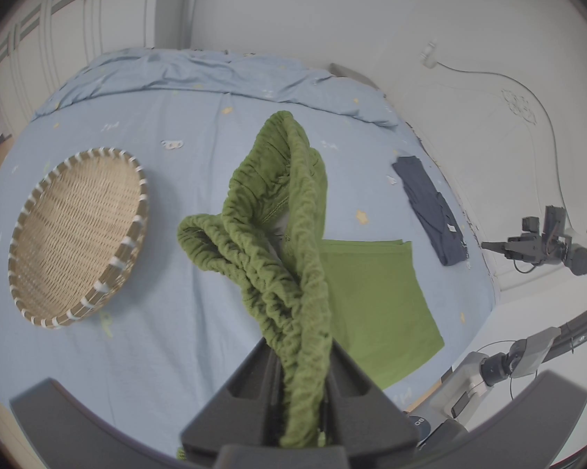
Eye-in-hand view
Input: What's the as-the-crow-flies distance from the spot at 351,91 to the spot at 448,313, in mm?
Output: 889 millimeters.
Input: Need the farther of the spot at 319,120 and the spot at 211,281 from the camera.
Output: The spot at 319,120.
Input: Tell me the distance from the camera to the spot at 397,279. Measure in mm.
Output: 342 millimeters.
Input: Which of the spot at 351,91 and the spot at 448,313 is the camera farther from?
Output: The spot at 351,91.
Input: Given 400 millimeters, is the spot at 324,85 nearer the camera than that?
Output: Nope.
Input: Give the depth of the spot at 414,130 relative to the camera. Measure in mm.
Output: 884 millimeters.
